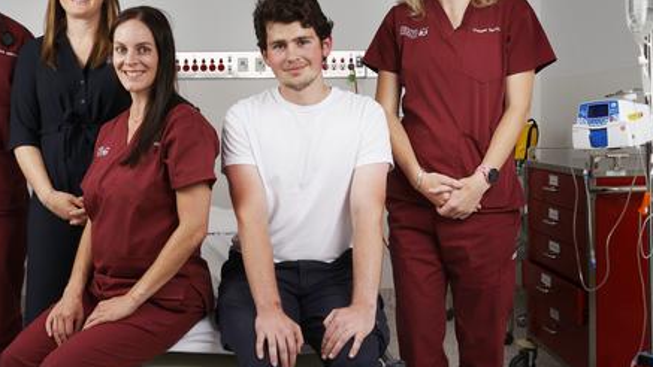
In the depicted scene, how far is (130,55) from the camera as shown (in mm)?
1584

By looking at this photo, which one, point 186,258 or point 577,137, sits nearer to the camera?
point 186,258

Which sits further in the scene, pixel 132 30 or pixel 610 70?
pixel 610 70

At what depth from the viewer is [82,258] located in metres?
1.67

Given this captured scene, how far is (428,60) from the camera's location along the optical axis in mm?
1775

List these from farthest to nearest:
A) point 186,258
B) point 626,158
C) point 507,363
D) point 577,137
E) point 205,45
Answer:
1. point 205,45
2. point 507,363
3. point 626,158
4. point 577,137
5. point 186,258

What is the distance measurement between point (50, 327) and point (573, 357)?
169cm

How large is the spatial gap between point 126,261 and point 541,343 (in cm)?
172

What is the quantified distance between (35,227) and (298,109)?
0.75m

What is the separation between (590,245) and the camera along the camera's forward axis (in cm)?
233

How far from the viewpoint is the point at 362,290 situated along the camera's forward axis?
5.02ft

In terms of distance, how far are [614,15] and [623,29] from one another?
107mm

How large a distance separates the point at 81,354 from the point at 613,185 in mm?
1650

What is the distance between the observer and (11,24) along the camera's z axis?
202 cm

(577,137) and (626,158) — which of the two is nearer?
(577,137)

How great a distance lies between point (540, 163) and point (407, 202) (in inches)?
42.1

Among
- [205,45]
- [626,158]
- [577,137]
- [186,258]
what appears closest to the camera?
[186,258]

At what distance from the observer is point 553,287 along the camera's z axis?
2604 millimetres

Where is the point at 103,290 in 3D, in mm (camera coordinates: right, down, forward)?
(-480, 230, 1579)

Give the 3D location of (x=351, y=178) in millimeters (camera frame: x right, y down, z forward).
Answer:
(54, -12, 1616)

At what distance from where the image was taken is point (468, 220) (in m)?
1.75

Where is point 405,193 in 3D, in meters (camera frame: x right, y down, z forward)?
(0.19, 0.02, 1.80)

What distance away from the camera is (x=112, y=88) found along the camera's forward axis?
1.81m
